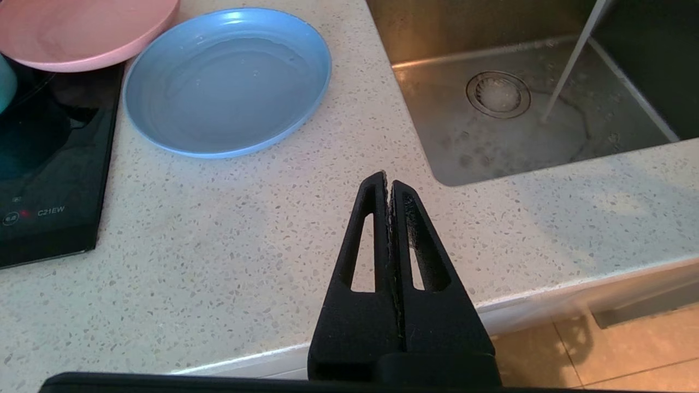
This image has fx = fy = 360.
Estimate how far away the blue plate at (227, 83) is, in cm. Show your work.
Actual size ~ 20.4 cm
Endpoints: (126, 112), (330, 55)
Size in pixels = sqrt((330 - 126)**2 + (112 - 55)**2) = 212 px
Depth = focal length * actual size / size in pixels = 360 * 20.4 / 212 = 34.6 cm
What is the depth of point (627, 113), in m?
0.631
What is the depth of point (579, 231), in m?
0.288
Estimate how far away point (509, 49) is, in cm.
71.3
